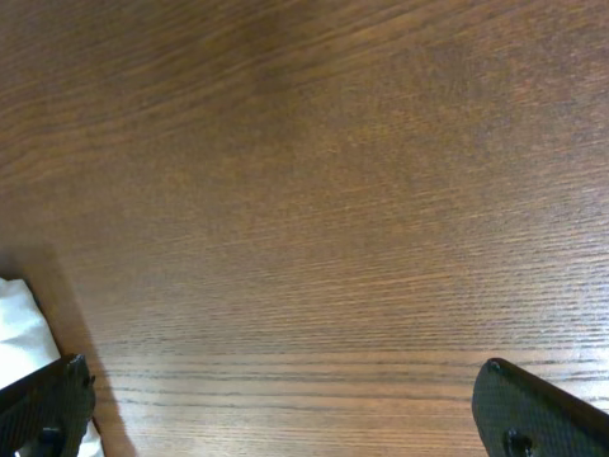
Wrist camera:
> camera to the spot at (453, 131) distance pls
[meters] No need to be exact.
0.18 meters
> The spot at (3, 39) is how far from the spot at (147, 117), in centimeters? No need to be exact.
11 centimeters
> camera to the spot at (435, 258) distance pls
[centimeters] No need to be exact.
19 centimeters
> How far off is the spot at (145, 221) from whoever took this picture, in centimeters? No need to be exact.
23 centimeters
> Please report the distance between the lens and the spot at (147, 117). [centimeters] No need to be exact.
22 centimeters
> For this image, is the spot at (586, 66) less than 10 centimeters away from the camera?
no
